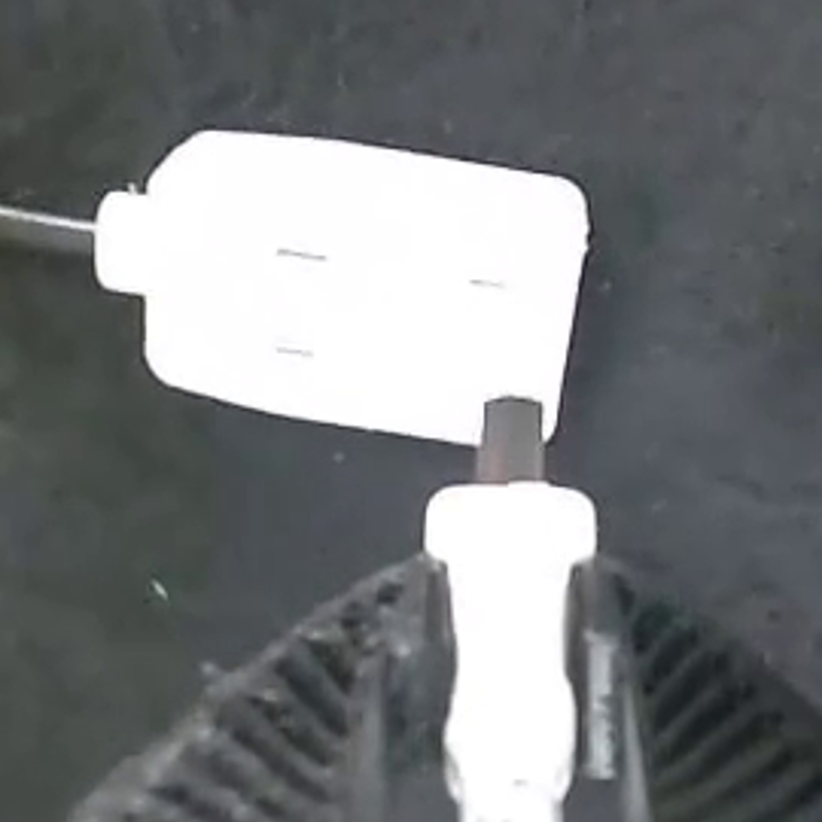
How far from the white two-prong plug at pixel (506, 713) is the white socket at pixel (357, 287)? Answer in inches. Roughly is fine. 2 in
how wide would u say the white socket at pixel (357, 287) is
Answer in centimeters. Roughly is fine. 3 cm
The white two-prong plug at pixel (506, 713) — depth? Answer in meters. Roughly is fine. 0.12 m
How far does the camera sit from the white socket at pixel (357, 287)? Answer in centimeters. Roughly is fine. 16 cm
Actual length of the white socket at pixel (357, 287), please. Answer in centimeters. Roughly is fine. 6 cm
